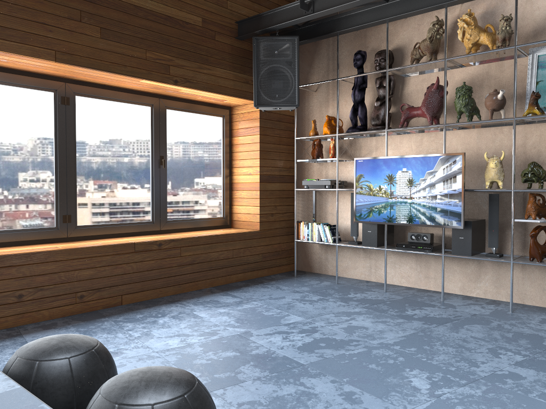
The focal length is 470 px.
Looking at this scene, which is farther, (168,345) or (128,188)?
(128,188)

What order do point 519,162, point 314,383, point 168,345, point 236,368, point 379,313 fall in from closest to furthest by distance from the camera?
point 314,383 < point 236,368 < point 168,345 < point 379,313 < point 519,162

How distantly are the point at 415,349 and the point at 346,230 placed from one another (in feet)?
7.94

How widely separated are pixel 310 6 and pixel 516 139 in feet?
7.13

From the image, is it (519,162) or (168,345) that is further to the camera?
(519,162)

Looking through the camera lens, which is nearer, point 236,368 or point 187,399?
point 187,399

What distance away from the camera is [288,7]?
4.51 meters

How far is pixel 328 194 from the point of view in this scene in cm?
545

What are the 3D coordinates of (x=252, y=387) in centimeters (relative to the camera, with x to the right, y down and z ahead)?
(-10, 93, 237)

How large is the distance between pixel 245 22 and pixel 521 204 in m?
3.18

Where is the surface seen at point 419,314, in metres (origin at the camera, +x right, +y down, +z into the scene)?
(1.17, 0.88, 3.75)

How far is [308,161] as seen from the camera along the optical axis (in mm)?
5455

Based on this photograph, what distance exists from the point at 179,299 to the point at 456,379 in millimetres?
2549

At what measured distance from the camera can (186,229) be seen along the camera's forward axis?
5.10m

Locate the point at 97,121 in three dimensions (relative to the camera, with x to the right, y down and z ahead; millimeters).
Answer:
(-1607, -757, 4338)

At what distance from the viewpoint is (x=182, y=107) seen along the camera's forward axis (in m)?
5.01

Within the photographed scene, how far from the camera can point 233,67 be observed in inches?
194

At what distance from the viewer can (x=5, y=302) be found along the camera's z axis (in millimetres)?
3359

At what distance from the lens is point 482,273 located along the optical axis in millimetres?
4319

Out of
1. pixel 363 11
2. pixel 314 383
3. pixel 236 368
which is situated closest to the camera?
pixel 314 383

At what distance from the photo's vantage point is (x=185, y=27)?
14.7 feet

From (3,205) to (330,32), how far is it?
11.3 ft

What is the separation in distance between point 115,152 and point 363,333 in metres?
2.80
